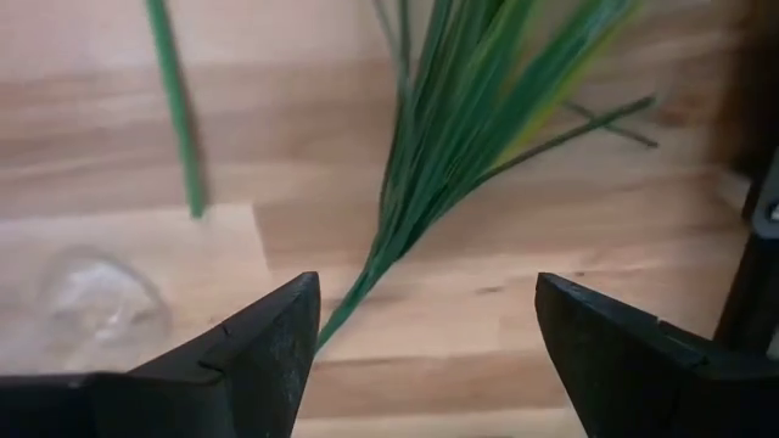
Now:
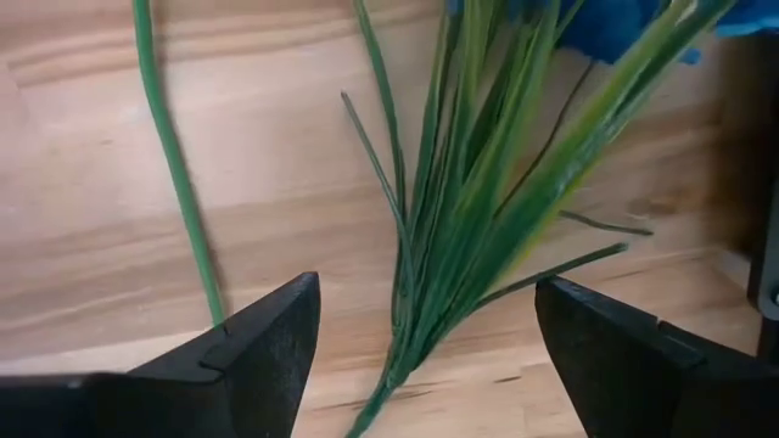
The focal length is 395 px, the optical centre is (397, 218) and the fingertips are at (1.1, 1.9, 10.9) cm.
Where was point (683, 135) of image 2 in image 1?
[706, 35]
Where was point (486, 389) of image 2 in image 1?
[464, 299]
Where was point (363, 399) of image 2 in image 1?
[339, 297]
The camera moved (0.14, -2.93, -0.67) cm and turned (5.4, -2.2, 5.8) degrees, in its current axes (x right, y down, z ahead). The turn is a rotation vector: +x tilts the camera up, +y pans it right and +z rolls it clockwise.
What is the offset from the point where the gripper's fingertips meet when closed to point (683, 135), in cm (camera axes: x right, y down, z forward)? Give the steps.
In image 1: (706, 35)
Lens distortion: small
Corrected for the turn = (706, 35) rotated by (-5.4, 2.2, -5.8) degrees = (699, 44)
Disparity in y = 44 - 135 = -91 px
Pixels from centre = 44 - 218 = -174 px
Depth = (focal length * move down - pixels from centre * move ahead) / disparity = (395 * (-2.93) - (-174) * (-0.67)) / (-91) = (-1157.35 - 116.58) / (-91) = -1273.93 / (-91) = 14.0 cm
Right of the camera: about 10.3 cm
Down from the camera: about -3.0 cm
Offset = (right, down, depth) - fingertips = (10.3, -3.0, 14.0) - (1.1, 1.9, 10.9) = (9.2, -4.9, 3.1) cm
Between the fingers? no
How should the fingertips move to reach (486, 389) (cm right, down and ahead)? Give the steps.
In image 1: (464, 299)
Lens distortion: small
Corrected for the turn = (464, 299) rotated by (-5.4, 2.2, -5.8) degrees = (492, 331)
Disparity in y = 331 - 389 = -58 px
Pixels from centre = 331 - 218 = 113 px
Depth = (focal length * move down - pixels from centre * move ahead) / disparity = (395 * (-2.93) - 113 * (-0.67)) / (-58) = (-1157.35 - (-75.71)) / (-58) = -1081.64 / (-58) = 18.6 cm
Right of the camera = (x - centre x) * depth / focal length = (486 - 397) * 18.6 / 395 = 4.2 cm
Down from the camera = (y - centre y) * depth / focal length = (389 - 218) * 18.6 / 395 = 8.1 cm
Offset = (right, down, depth) - fingertips = (4.2, 8.1, 18.6) - (1.1, 1.9, 10.9) = (3.1, 6.2, 7.7) cm
Between the fingers? no
